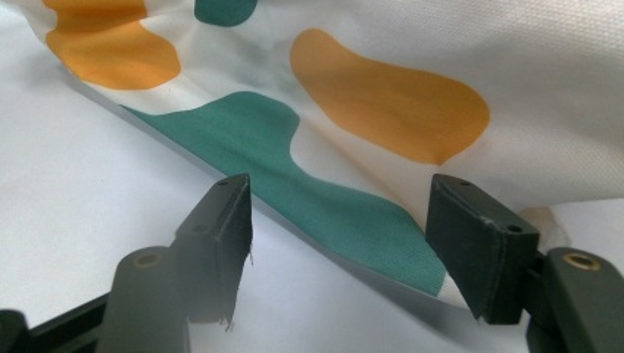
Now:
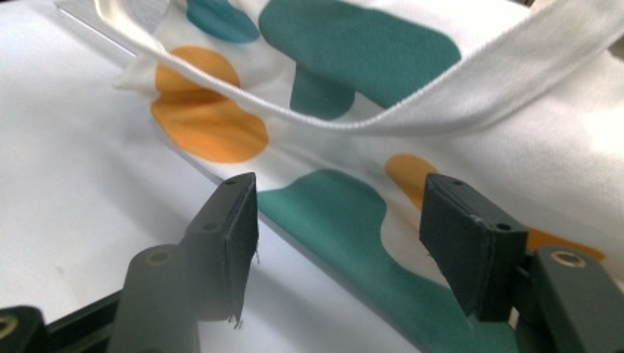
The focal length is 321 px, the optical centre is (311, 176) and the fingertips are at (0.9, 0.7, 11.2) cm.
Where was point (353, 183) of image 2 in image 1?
[269, 103]
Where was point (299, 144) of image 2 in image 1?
[211, 66]
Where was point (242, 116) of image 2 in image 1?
[149, 40]
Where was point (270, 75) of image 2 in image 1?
out of view
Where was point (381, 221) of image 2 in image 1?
[293, 134]
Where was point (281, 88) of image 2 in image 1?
[189, 5]
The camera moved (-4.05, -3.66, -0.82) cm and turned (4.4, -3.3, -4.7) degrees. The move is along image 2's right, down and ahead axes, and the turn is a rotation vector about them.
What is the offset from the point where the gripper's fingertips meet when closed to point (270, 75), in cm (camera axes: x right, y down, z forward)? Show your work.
Match in image 1: out of view, so can't triangulate
Depth: about 20.6 cm
Right of the camera = (x - centre x) * depth / focal length = (270 - 311) * 20.6 / 321 = -2.6 cm
Down from the camera = (y - centre y) * depth / focal length = (75 - 176) * 20.6 / 321 = -6.5 cm
From the fingertips = (right, down, depth) - fingertips = (-2.6, -6.5, 20.6) - (0.9, 0.7, 11.2) = (-3.5, -7.2, 9.4) cm
Between the fingers? no
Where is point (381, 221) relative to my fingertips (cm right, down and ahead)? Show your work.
Match in image 1: (293, 134)
Lens distortion: small
Corrected for the turn = (293, 134) rotated by (-4.4, 3.3, 4.7) degrees = (314, 158)
Parallax in x = 314 - 381 = -67 px
Pixels from centre = 314 - 311 = 3 px
Depth = (focal length * move right - pixels from centre * move ahead) / parallax = (321 * (-4.05) - 3 * (-0.82)) / (-67) = (-1300.05 - (-2.46)) / (-67) = -1297.59 / (-67) = 19.4 cm
Right of the camera = (x - centre x) * depth / focal length = (381 - 311) * 19.4 / 321 = 4.2 cm
Down from the camera = (y - centre y) * depth / focal length = (221 - 176) * 19.4 / 321 = 2.7 cm
From the fingertips = (right, down, depth) - fingertips = (4.2, 2.7, 19.4) - (0.9, 0.7, 11.2) = (3.3, 2.0, 8.2) cm
Between the fingers? no
